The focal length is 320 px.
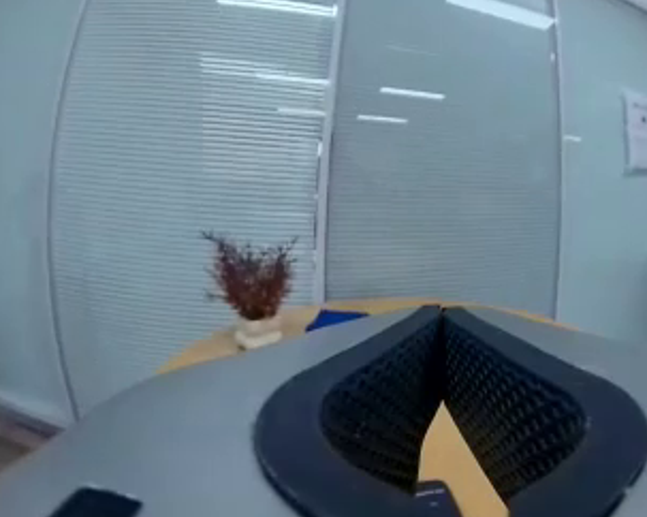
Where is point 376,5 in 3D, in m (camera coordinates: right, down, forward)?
(0.150, -0.957, 0.980)

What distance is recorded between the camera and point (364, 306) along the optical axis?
1067mm

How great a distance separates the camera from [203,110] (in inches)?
42.32

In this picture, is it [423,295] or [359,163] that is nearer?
[359,163]

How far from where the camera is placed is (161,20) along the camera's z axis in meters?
0.993

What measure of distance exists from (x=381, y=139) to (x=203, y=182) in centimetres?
64.4

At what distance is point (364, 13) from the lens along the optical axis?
991 millimetres

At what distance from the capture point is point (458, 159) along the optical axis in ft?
3.701

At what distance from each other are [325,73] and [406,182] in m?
0.506

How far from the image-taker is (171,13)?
988 millimetres

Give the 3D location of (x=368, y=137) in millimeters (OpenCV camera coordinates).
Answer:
(149, -429, 1106)

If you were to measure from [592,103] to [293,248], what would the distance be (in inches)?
60.66

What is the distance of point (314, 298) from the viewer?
1.231 metres

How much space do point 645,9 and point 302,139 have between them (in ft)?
7.324

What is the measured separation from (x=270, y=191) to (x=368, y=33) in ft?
2.284

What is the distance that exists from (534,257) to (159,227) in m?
1.488

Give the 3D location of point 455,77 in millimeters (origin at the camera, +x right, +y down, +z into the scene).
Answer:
(498, -698, 1050)

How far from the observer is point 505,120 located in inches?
42.96

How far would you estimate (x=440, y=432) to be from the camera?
0.488 meters

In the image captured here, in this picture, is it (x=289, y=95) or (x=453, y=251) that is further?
(x=453, y=251)
